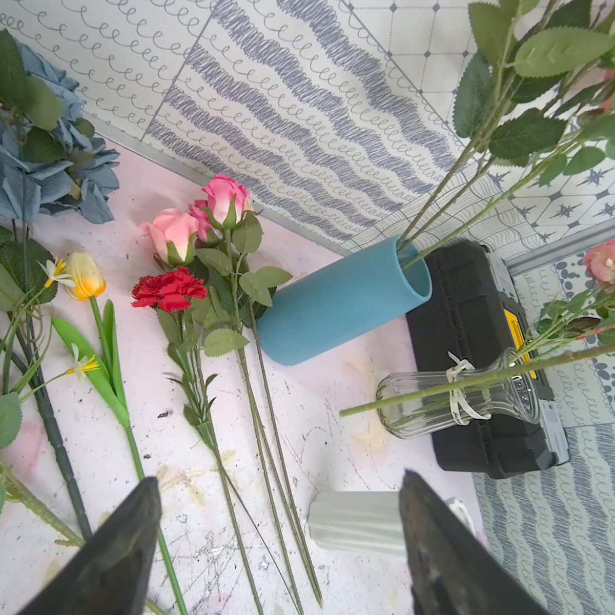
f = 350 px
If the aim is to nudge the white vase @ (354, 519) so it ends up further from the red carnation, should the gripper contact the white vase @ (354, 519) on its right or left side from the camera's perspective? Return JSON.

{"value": "left"}

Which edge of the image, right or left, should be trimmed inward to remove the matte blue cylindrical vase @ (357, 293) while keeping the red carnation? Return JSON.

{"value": "right"}

